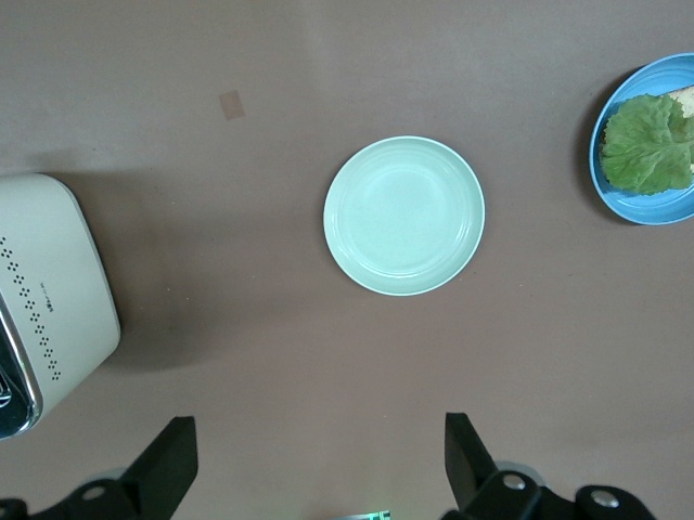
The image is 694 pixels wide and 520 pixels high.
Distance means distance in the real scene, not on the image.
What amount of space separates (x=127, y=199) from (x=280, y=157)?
0.200 meters

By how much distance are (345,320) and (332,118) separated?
0.864 ft

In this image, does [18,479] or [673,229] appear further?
[18,479]

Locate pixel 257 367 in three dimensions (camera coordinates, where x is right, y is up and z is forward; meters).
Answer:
(-0.132, -0.147, 0.597)

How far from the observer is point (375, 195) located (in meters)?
0.523

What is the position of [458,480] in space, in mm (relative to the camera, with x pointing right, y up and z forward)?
(34, -67, 130)

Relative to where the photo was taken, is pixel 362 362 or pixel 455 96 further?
pixel 362 362

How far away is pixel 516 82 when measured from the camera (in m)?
0.497

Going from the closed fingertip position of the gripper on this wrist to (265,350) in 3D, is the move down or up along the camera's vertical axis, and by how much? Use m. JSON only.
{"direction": "down", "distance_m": 0.059}

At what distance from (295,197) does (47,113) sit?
0.306 metres

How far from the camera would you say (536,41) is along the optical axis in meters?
0.485

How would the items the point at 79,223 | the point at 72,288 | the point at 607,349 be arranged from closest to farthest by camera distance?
the point at 72,288
the point at 79,223
the point at 607,349

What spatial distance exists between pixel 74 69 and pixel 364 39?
33.6 cm

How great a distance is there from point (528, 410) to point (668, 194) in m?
0.352

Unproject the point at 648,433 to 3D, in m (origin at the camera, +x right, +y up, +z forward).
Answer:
(0.465, -0.264, 0.648)

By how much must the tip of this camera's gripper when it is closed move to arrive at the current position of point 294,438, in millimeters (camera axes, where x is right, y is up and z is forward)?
(-74, -201, 469)

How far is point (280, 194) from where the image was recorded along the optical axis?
527 mm

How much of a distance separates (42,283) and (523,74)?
57.7cm

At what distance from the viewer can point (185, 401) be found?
0.610 m

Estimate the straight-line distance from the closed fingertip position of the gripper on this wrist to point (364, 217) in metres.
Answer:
0.387

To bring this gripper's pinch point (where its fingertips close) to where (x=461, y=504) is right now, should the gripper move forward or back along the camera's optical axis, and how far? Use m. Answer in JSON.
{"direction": "back", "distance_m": 0.044}

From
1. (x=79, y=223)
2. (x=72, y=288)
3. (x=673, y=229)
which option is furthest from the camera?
(x=673, y=229)

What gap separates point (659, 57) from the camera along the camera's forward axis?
493 mm

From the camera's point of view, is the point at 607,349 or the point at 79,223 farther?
the point at 607,349

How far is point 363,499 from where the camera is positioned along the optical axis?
2.202 feet

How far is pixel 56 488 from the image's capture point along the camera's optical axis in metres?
0.646

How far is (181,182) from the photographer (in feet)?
1.704
